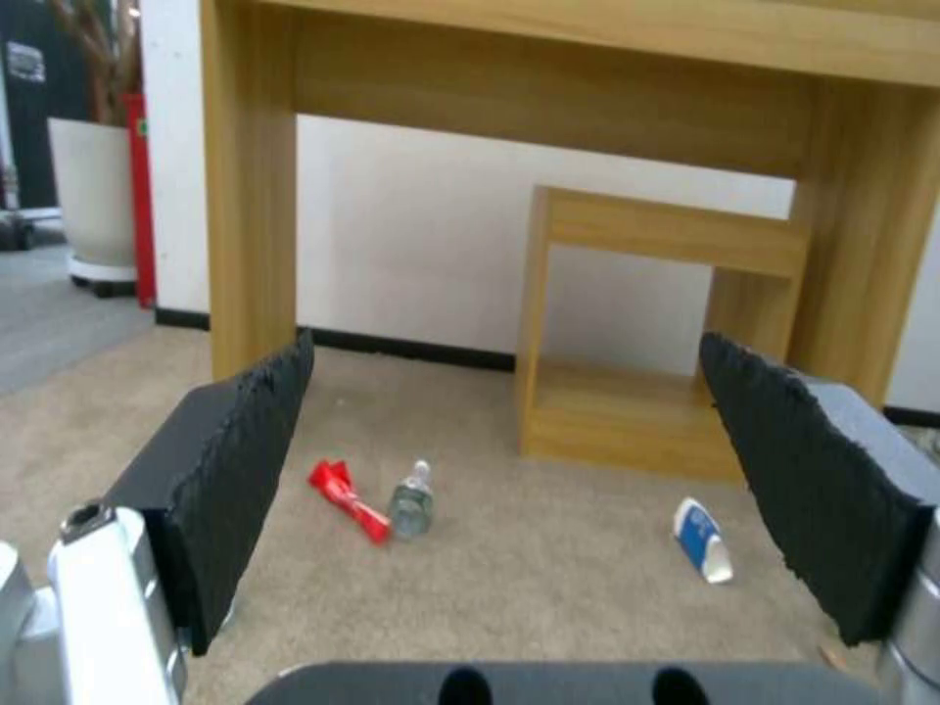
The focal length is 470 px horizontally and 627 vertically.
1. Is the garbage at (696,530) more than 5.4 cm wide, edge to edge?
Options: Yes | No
Yes
